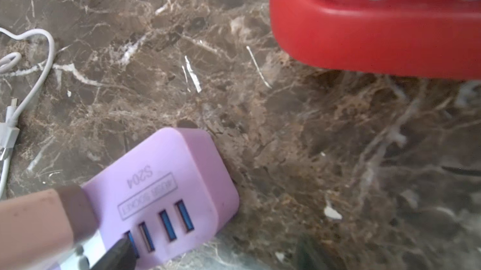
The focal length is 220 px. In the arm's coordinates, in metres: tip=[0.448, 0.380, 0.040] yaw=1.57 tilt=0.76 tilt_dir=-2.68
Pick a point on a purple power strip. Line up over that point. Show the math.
Purple power strip: at (170, 177)
Spot straight below the gripper: (232, 236)
Error right in the image: about -0.017 m
Error up in the image: about 0.029 m
Image right, in the arm's axes = (cos(yaw), sin(yaw)) = (cos(1.57), sin(1.57)) = (0.001, 1.000)
Image up, in the arm's axes = (-sin(yaw), cos(yaw)) = (-1.000, 0.001)
Move = error right * image right + error up * image up = -0.017 * (0.001, 1.000) + 0.029 * (-1.000, 0.001) = (-0.029, -0.017) m
New position = tip + move = (0.448, 0.380) + (-0.029, -0.017) = (0.419, 0.363) m
Distance to move = sqrt((-0.029)^2 + (-0.017)^2) = 0.034 m
Lined up before the move (within 0.02 m)? 0.034 >= 0.02, so no
